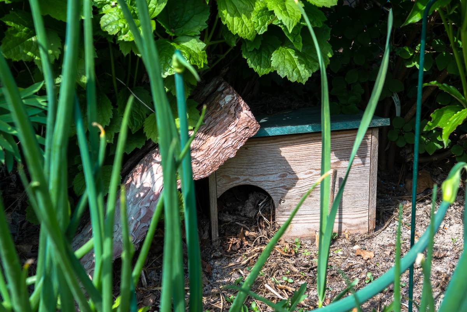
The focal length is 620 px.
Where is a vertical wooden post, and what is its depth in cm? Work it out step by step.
Location: (373, 180)
Edge pixels: (371, 231), (375, 126)
Span in the image = √((375 − 371)² + (231 − 126)²) = 105 px
Actual span ≈ 22.9 cm
Distance from the camera = focal length × actual span ÷ span in the image = 620 × 22.9 ÷ 105 = 135.2 cm
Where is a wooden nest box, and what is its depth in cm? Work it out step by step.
Location: (301, 168)
Edge pixels: (212, 173), (376, 171)
Span in the image = √((376 − 212)² + (173 − 171)²) = 164 px
Actual span ≈ 34.9 cm
Distance from the camera = focal length × actual span ÷ span in the image = 620 × 34.9 ÷ 164 = 131.9 cm
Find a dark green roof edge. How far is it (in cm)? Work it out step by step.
Location: (309, 122)
Edge pixels: (260, 124), (389, 119)
Span in the image = √((389 − 260)² + (124 − 119)²) = 129 px
Actual span ≈ 27.1 cm
Distance from the camera = focal length × actual span ÷ span in the image = 620 × 27.1 ÷ 129 = 130.2 cm
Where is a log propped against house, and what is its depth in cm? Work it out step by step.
Location: (204, 161)
Edge pixels: (82, 261), (243, 101)
Span in the image = √((243 − 82)² + (261 − 101)²) = 227 px
Actual span ≈ 43.4 cm
Distance from the camera = focal length × actual span ÷ span in the image = 620 × 43.4 ÷ 227 = 118.5 cm
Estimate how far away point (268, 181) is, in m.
1.335
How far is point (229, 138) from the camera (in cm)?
119.9
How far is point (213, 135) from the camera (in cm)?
119.6
